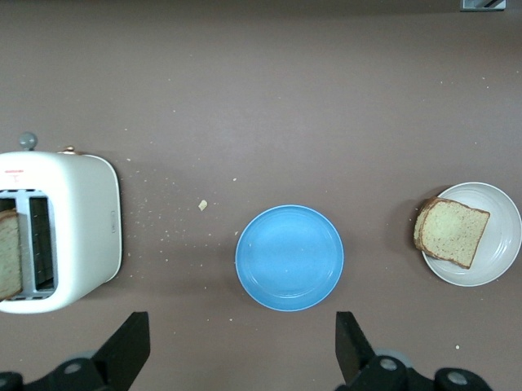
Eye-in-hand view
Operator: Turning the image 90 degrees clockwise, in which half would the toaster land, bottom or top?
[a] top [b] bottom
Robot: a
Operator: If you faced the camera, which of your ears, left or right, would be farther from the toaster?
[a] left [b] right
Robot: a
